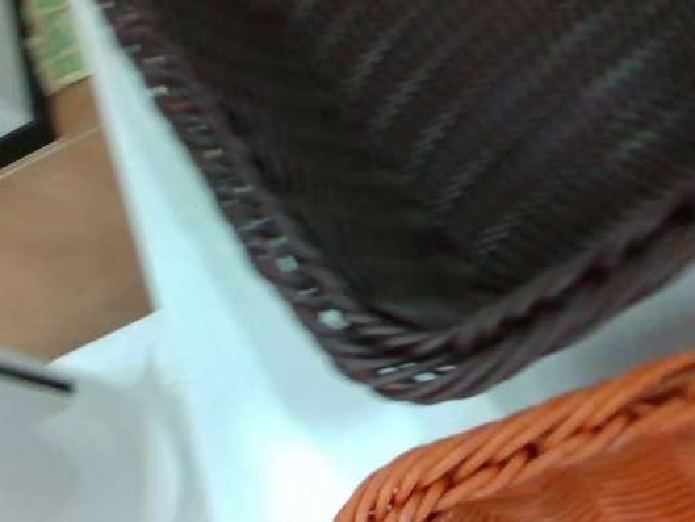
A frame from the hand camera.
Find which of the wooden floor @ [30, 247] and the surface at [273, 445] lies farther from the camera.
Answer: wooden floor @ [30, 247]
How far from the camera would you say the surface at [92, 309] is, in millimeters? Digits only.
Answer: 1012
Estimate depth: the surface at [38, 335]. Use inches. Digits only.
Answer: 40.6
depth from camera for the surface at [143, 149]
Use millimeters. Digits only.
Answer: 354
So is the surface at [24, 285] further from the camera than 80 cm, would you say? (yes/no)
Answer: yes
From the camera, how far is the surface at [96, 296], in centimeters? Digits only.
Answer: 101.5
